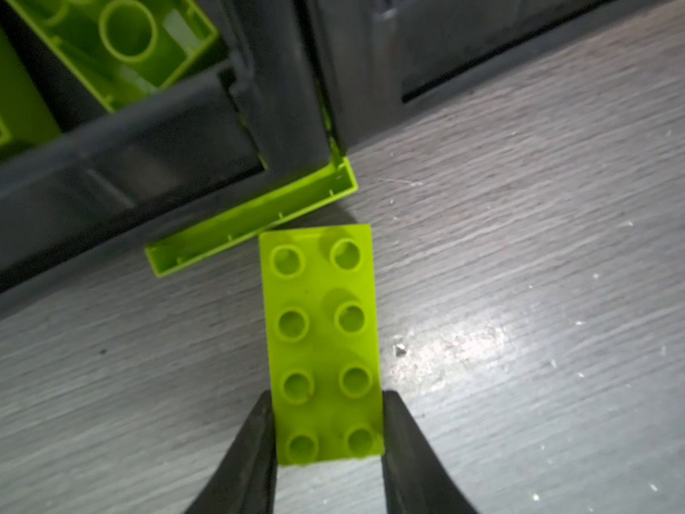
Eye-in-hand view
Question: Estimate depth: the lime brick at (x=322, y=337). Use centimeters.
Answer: About 8.2 cm from the camera.

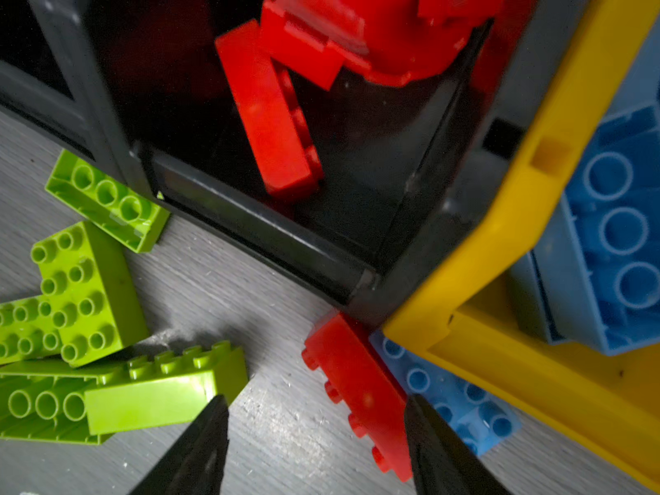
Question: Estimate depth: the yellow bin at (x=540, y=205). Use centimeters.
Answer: About 5.7 cm from the camera.

